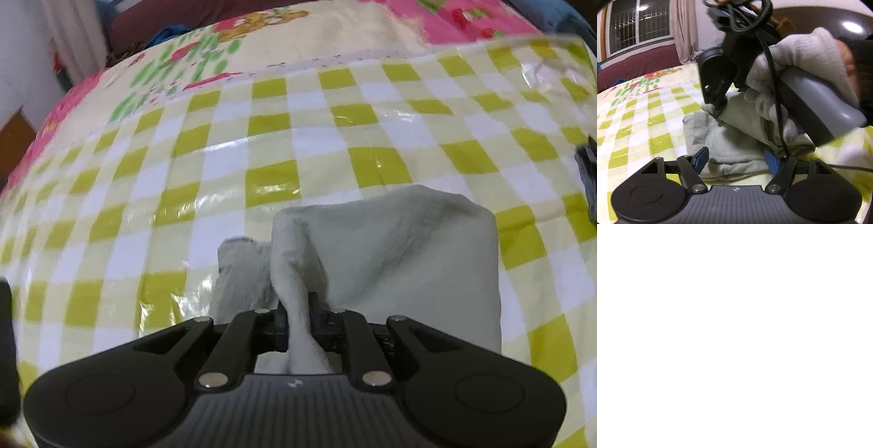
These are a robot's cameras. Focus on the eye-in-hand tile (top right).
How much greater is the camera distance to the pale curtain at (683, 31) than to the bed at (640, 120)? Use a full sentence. The additional distance from the camera to the pale curtain at (683, 31), beyond the bed at (640, 120), is 1292 mm.
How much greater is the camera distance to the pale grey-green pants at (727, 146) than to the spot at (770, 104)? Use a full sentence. The additional distance from the camera to the pale grey-green pants at (727, 146), beyond the spot at (770, 104), is 89 mm.
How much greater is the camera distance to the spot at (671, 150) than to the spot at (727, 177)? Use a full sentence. The additional distance from the camera to the spot at (671, 150), beyond the spot at (727, 177), is 45 mm.
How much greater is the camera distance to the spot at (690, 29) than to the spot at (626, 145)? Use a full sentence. The additional distance from the camera to the spot at (690, 29), beyond the spot at (626, 145), is 1473 mm.
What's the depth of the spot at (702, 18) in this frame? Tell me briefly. The spot at (702, 18) sits 1743 mm from the camera.
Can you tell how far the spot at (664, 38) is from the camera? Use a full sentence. The picture puts the spot at (664, 38) at a depth of 1626 mm.
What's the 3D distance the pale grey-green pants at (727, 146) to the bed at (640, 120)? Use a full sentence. The pale grey-green pants at (727, 146) and the bed at (640, 120) are 300 mm apart.
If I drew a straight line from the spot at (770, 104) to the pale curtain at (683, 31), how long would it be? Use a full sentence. The actual distance between the spot at (770, 104) and the pale curtain at (683, 31) is close to 2245 mm.
